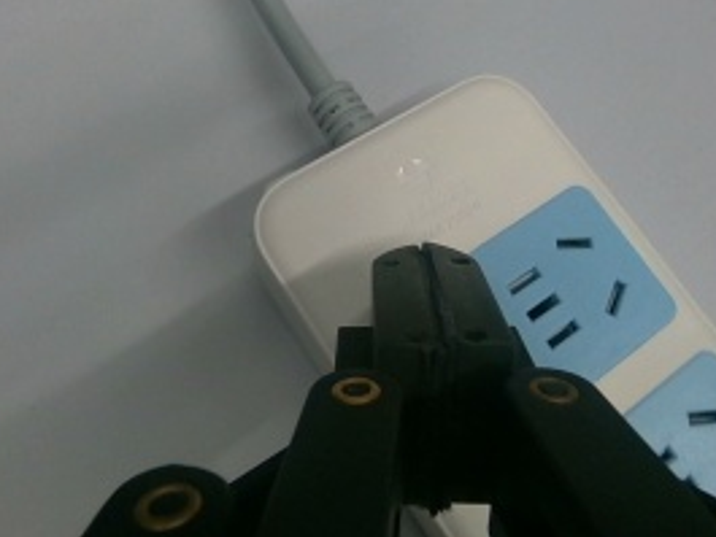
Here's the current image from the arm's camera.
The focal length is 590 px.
Which is nearer to the camera, would you say: point (x=328, y=157) or point (x=41, y=128)?
Answer:
point (x=328, y=157)
Measure how far point (x=379, y=47) and point (x=328, y=157) are from each other.
Answer:
2.3 inches
Determine whether point (x=312, y=446) is located at a distance greater than 1.7 inches from the camera.
Answer:
yep
In terms of distance from the camera, does point (x=379, y=214) exceed point (x=376, y=406)?
Answer:
yep
Give the depth of point (x=598, y=379) relative to the camera.
Answer:
4.4 inches
What distance is point (x=379, y=47) from the camera at?
Answer:
6.4 inches
